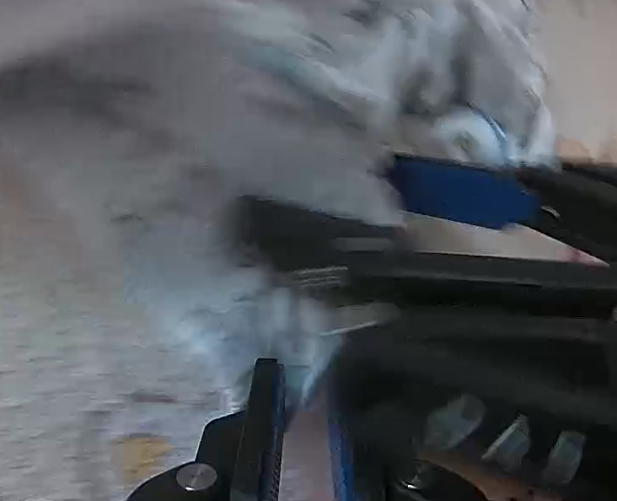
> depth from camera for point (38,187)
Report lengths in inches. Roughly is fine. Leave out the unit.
5
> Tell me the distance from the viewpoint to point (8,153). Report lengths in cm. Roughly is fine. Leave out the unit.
13
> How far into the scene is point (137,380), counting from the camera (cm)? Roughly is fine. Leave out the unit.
13
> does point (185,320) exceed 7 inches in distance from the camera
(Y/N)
N.
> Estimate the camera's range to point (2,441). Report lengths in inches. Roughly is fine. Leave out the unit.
4
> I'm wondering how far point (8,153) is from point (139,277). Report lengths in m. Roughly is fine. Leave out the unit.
0.05
